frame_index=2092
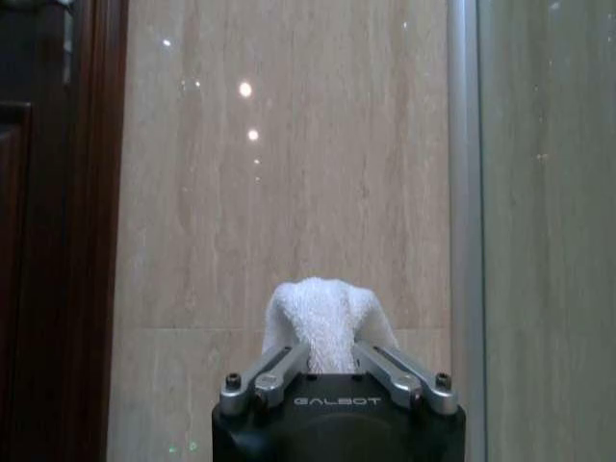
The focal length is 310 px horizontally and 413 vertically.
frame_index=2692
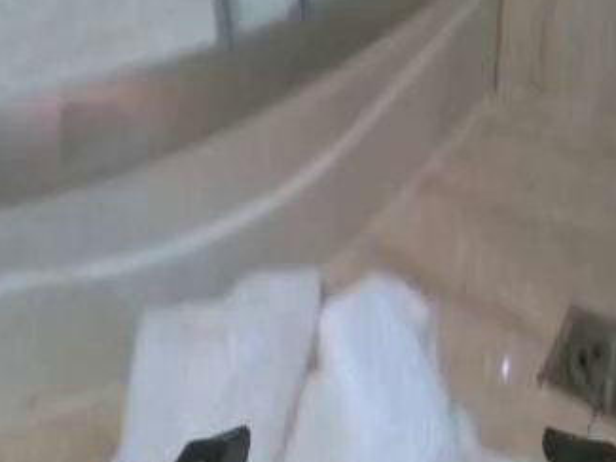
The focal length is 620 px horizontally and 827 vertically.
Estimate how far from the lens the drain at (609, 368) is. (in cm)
56.4 cm
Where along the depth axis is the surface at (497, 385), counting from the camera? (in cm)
56.3 cm
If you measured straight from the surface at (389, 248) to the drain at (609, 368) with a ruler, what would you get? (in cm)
25.1 cm
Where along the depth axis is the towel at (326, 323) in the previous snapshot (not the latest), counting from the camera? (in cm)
17.6 cm
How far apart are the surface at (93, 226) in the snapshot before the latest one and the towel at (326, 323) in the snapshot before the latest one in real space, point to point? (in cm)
38.4 cm
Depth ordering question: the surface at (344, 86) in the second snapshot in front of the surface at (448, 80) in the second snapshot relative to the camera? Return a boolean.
True
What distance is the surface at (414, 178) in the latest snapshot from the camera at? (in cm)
78.8 cm
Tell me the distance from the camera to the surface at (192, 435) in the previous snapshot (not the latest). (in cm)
42.8 cm
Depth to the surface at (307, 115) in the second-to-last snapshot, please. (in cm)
48.3 cm
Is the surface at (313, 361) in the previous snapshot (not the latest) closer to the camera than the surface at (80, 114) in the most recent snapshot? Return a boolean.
True
